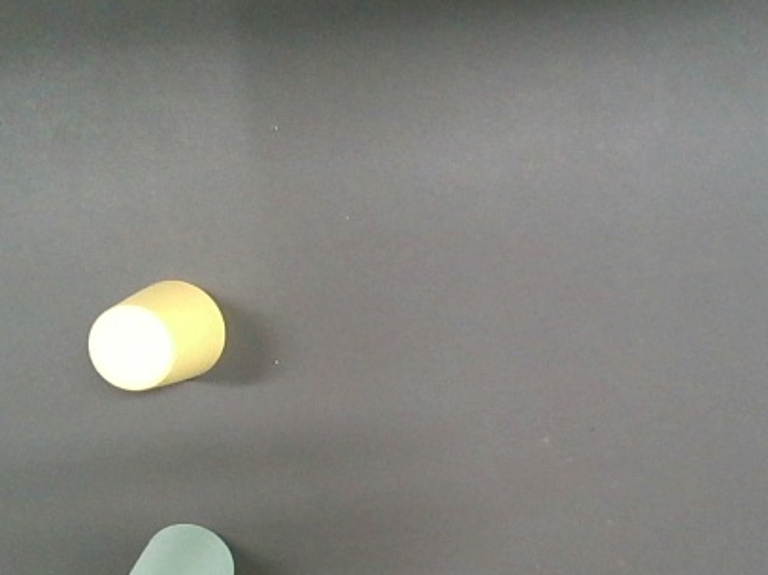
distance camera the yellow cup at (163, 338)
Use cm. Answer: 47.3 centimeters
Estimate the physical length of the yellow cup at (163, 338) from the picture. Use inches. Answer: 4.0 inches
